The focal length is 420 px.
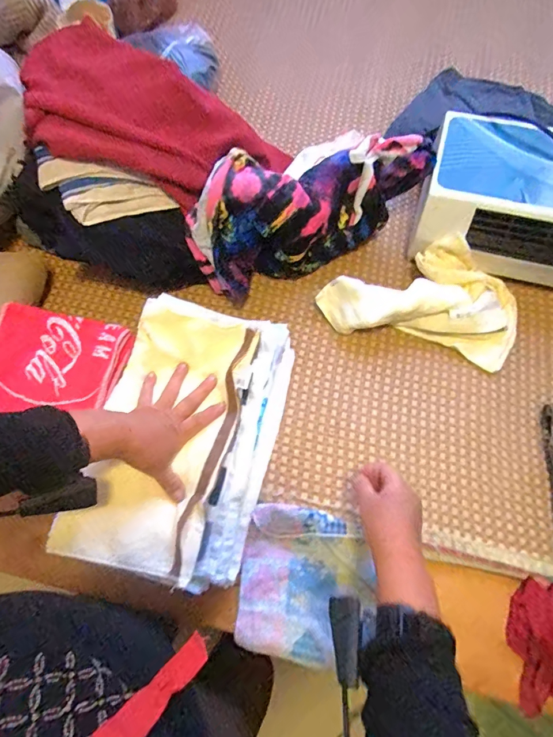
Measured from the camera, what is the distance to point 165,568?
1.521 feet

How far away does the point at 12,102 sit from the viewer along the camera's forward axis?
0.567m

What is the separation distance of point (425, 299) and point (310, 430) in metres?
0.255

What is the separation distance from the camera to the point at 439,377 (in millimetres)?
623

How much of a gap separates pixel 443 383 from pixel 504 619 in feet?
1.006

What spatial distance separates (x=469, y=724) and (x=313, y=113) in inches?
52.93

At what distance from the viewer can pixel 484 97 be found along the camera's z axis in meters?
0.774

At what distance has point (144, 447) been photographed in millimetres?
457

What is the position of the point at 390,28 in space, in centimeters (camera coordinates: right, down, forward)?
(30.7, -91.8, 112.3)

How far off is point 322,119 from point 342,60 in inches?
5.76

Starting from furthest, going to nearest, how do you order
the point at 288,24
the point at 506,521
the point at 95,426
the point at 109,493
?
the point at 288,24 > the point at 506,521 > the point at 109,493 > the point at 95,426

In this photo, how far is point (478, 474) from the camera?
22.17 inches

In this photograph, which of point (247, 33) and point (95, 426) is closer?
point (95, 426)

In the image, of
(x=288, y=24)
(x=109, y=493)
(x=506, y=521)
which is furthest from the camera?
(x=288, y=24)

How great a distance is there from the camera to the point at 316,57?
3.730 feet

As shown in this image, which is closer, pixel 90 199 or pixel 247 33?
pixel 90 199

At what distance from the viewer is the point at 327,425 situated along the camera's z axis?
59.2 cm

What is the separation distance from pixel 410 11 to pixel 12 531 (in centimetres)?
144.9

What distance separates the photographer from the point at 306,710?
75.5cm

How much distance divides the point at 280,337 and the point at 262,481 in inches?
7.70

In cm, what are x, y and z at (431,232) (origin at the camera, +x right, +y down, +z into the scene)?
(23.6, -20.6, 63.1)

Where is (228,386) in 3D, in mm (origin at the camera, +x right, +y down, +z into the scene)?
(-60, 22, 528)

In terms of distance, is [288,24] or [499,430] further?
[288,24]
